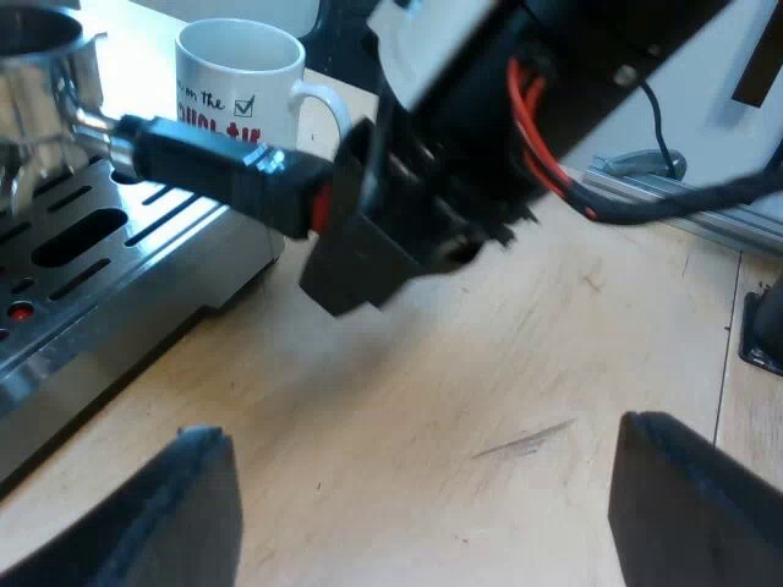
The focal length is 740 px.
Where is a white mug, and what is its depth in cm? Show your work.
Location: (239, 80)
Edge pixels: (176, 68), (340, 96)
Size in the image = sqrt((340 - 176)**2 + (96 - 68)**2) = 166 px
Physical size ~ 10.2 cm
Distance = focal length * physical size / size in the image = 740 * 10.2 / 166 = 45.5 cm
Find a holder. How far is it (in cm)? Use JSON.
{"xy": [49, 86], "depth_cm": 28.6}
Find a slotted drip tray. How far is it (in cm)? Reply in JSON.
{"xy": [98, 263], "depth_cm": 35.5}
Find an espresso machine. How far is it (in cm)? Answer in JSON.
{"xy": [74, 361], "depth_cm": 31.6}
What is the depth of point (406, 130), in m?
0.217
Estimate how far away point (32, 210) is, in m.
0.374
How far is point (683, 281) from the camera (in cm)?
53.9
